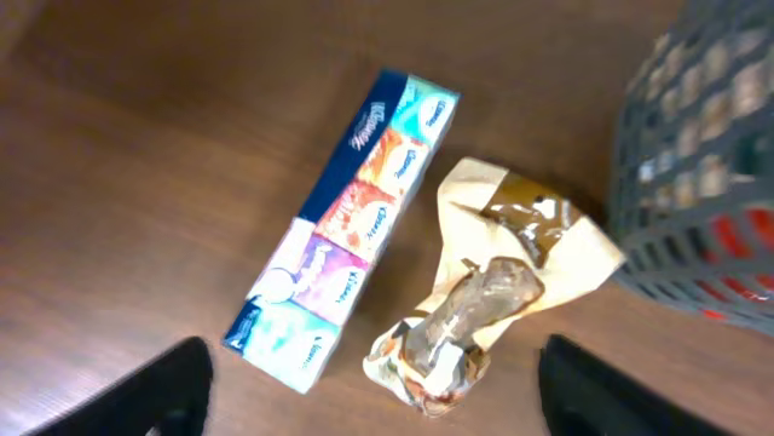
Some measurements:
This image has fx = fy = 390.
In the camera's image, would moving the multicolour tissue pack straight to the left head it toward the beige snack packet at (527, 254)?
No.
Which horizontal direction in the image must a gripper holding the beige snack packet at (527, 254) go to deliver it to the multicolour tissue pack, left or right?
Left.
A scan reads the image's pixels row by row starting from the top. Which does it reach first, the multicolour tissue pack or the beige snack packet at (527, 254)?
The beige snack packet.
